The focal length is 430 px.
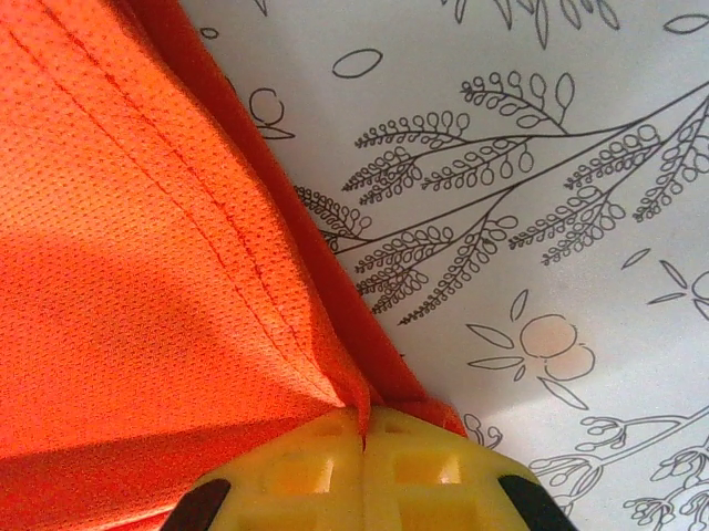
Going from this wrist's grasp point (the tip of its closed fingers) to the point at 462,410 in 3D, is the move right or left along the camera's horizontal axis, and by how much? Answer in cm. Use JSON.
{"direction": "right", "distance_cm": 2.2}

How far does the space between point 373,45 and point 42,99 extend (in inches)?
2.20

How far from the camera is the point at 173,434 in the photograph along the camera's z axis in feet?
0.34

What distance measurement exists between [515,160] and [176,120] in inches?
2.21

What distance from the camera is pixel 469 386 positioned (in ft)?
0.30

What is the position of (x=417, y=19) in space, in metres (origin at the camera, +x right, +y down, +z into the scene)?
(0.009, -0.037, 0.064)

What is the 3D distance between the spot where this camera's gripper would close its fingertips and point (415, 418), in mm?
16

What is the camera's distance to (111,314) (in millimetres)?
90

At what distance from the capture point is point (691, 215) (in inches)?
2.83

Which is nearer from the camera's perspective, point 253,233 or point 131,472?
point 253,233

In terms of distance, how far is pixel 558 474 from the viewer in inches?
3.90

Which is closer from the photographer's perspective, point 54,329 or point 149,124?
point 149,124

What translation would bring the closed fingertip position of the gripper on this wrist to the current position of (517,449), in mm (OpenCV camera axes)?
(35, 6, 4)

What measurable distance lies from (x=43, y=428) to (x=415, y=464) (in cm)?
9.3

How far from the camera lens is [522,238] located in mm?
77

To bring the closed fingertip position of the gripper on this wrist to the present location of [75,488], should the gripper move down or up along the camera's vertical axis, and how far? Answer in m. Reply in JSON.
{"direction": "down", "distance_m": 0.020}

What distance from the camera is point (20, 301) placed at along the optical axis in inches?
3.54

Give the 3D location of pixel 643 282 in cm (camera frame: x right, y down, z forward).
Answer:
(5.2, 0.3, 7.8)

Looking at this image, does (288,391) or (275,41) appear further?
(288,391)

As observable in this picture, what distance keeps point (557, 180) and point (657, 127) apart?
0.053 ft

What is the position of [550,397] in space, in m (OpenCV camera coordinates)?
(0.040, 0.028, 0.090)

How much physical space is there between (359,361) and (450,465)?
0.03 metres

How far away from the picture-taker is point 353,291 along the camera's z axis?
8.3 cm

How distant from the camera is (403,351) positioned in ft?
0.29

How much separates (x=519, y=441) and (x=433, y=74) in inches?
3.12
